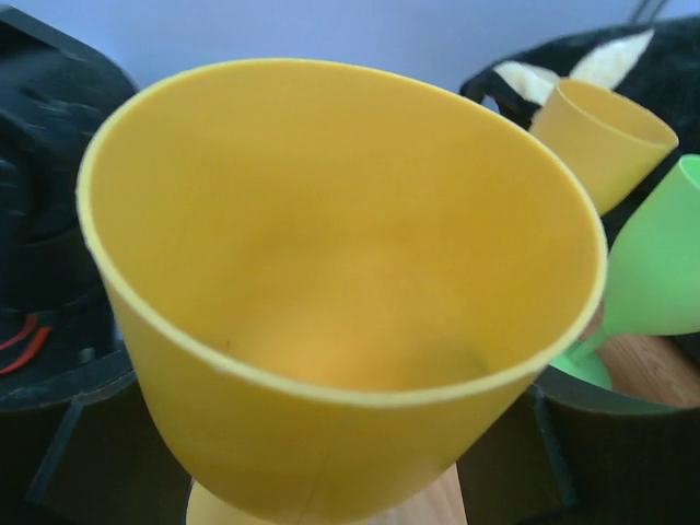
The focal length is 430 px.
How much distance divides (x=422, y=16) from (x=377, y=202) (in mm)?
526

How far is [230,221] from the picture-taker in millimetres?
106

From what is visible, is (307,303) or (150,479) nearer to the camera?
(150,479)

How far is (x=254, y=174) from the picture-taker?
0.10 meters

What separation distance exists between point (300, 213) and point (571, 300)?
0.238 ft

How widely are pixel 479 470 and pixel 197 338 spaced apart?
0.236ft

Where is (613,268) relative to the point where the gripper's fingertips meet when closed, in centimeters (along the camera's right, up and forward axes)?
(17.3, 1.4, 11.4)

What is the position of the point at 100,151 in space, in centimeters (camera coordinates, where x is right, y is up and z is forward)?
(-3.6, 1.6, 6.2)

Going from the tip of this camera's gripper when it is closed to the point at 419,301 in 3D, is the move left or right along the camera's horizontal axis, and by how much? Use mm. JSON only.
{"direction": "right", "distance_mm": 26}

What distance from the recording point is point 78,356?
231 mm

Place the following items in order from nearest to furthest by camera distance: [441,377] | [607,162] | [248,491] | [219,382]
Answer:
[219,382]
[248,491]
[441,377]
[607,162]

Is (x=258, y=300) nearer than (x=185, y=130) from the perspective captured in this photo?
No

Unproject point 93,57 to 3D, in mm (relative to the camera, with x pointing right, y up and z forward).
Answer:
(-114, 91, 190)

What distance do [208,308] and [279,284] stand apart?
0.083ft

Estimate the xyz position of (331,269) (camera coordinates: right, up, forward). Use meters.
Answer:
(-0.004, -0.003, 0.128)

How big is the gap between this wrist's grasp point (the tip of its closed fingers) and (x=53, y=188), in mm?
125

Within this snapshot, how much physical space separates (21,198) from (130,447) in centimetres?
14.7

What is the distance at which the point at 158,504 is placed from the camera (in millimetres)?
79

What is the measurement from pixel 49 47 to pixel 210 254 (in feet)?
0.49

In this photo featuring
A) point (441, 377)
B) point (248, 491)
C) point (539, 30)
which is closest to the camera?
point (248, 491)

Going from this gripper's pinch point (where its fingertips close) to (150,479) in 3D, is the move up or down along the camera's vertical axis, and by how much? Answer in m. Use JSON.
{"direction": "down", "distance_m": 0.020}

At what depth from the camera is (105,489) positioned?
65mm

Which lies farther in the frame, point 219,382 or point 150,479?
point 150,479

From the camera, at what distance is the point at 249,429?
5.6 cm

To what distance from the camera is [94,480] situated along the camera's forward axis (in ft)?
0.20

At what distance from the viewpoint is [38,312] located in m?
0.23

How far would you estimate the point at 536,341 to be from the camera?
0.07 metres
